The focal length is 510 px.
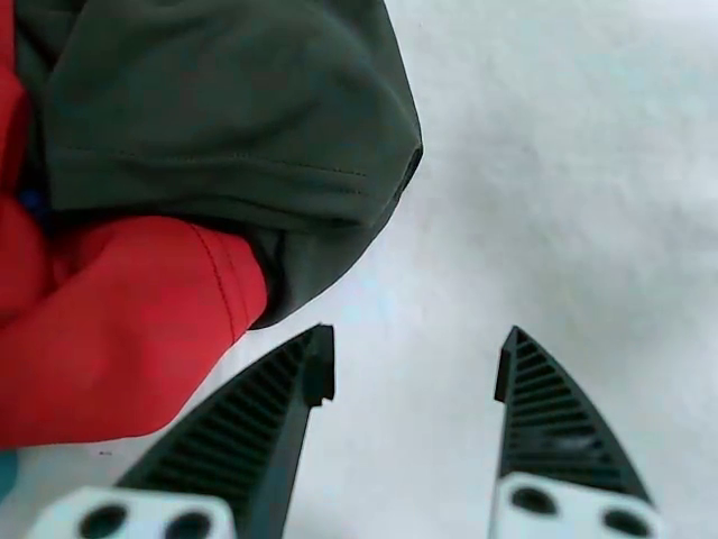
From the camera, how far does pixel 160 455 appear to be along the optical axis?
0.283ft

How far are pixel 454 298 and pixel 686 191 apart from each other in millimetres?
100

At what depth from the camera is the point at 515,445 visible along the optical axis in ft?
0.29

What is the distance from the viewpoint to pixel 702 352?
0.675ft

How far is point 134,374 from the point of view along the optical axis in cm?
15.9

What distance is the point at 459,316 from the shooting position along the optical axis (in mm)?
209

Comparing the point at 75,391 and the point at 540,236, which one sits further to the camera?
the point at 540,236

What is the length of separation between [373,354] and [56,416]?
4.49 inches

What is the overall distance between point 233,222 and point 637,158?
159 mm

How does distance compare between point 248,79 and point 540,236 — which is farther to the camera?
point 540,236

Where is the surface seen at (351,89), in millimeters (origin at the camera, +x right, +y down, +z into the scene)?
(-2, -61, 171)

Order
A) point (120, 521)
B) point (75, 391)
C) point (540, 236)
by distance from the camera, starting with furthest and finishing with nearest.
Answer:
point (540, 236)
point (75, 391)
point (120, 521)

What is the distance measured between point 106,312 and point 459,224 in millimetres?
133

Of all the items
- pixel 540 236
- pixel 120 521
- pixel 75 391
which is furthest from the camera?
pixel 540 236

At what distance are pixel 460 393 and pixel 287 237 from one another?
3.84 inches

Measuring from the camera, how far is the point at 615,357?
208mm

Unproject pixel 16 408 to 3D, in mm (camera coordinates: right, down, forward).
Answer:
(-101, 41, 150)

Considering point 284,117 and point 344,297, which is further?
point 344,297

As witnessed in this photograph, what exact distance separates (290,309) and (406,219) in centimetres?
6.0

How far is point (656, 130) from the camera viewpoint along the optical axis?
0.20m

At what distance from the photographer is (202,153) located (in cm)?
16.5

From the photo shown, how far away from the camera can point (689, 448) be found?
20.9 centimetres

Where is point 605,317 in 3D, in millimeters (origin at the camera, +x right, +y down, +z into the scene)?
(100, 19, 207)
